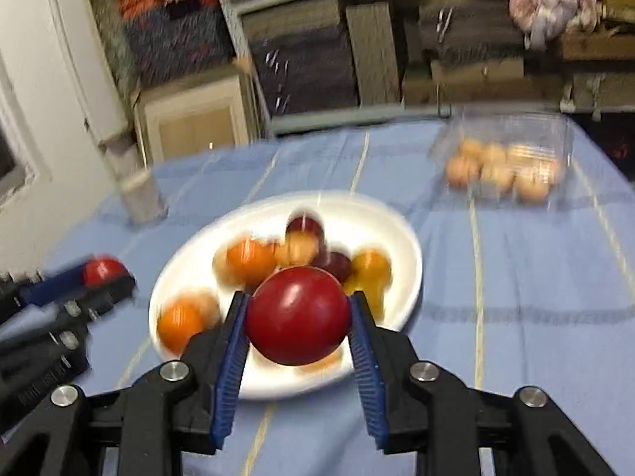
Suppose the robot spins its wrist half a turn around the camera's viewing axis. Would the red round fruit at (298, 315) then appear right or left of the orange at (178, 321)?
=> left
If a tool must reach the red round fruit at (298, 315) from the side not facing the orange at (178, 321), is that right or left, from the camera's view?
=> right
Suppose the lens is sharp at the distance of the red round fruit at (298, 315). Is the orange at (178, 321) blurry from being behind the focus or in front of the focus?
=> behind the focus
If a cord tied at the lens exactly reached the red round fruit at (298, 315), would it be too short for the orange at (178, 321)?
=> yes
